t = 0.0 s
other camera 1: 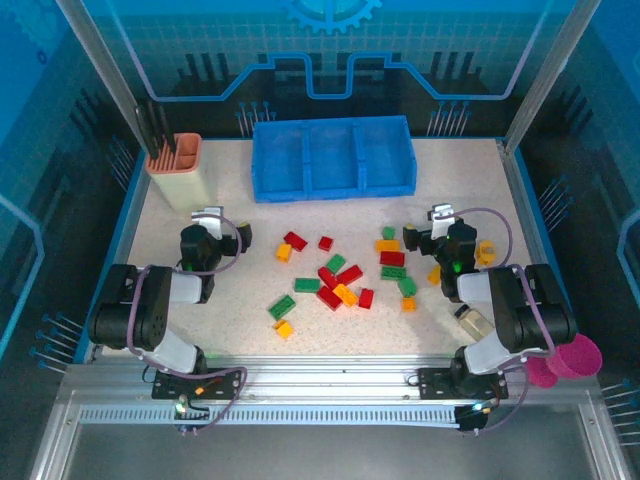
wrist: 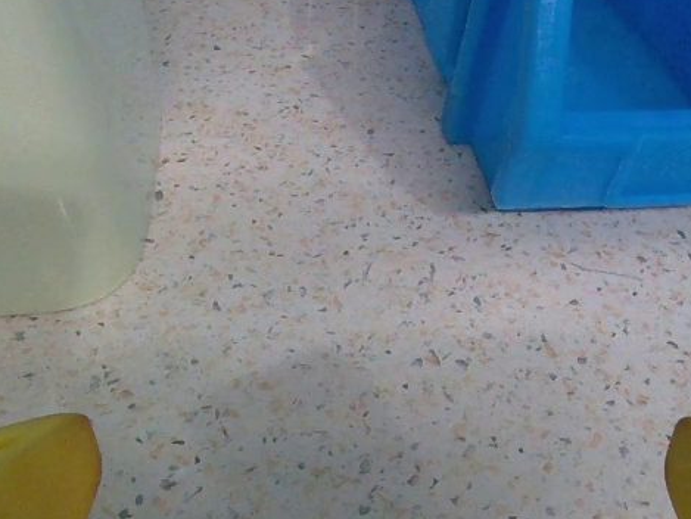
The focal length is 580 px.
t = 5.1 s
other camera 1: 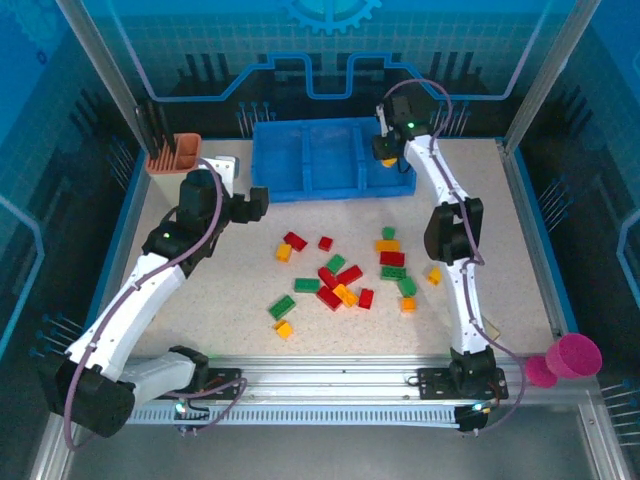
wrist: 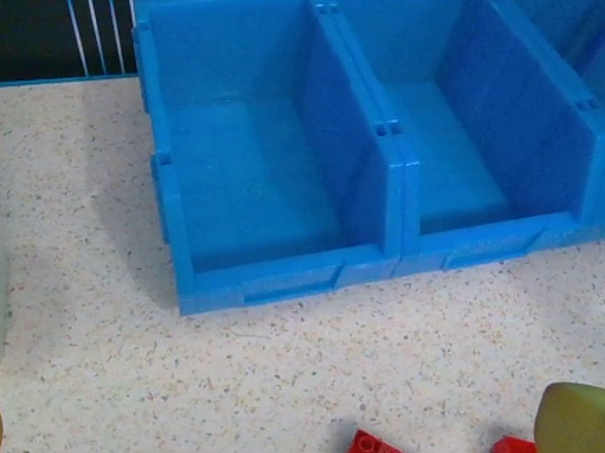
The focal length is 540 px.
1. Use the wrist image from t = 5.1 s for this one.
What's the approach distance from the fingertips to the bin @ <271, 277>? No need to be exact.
230 mm.
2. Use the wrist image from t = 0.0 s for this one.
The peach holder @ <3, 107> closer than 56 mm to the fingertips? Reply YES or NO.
NO.
